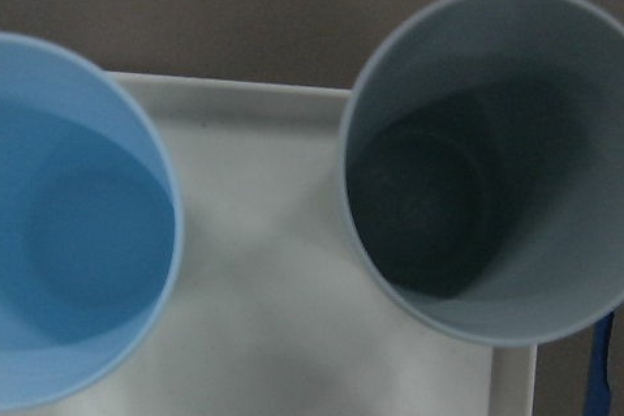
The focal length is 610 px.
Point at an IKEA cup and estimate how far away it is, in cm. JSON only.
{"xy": [512, 159], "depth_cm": 19.1}
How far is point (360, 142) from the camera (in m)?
0.185
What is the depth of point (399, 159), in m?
0.209
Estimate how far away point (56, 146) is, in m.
0.180
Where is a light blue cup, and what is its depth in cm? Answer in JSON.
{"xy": [31, 224], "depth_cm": 19.9}
